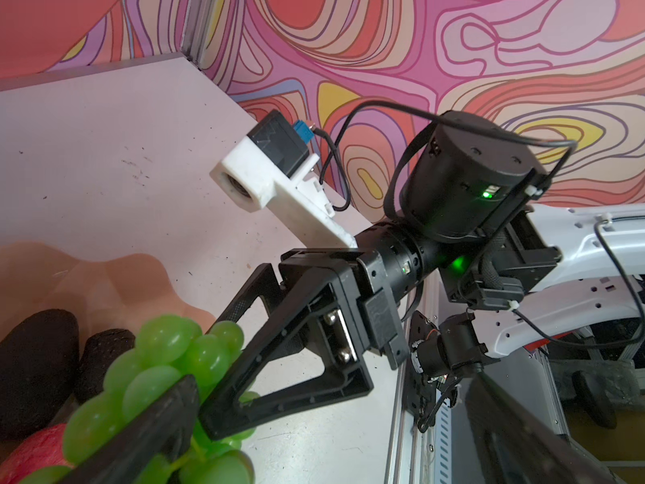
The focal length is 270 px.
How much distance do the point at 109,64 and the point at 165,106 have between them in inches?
4.60

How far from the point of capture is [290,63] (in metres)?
0.60

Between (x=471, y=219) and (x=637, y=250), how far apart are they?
0.625ft

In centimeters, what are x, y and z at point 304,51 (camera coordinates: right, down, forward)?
(-3.8, -38.5, 57.7)

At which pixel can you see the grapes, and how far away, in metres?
[167, 364], 0.102 metres

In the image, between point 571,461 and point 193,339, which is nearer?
point 571,461

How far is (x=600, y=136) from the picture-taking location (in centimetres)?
47.8

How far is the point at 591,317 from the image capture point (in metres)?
0.32

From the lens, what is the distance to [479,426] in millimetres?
83

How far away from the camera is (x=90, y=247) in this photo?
1.086 feet

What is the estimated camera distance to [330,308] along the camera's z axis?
5.20 inches

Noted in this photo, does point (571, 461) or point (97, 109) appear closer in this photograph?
point (571, 461)

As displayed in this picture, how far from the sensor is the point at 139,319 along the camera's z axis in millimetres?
300

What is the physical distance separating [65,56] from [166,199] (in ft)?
0.93

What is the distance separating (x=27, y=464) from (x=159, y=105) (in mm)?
492

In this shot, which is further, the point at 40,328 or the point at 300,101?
the point at 300,101

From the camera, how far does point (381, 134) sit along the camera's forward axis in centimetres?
61.8

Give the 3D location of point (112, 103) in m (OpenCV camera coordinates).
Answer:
(-0.340, -0.210, 0.446)
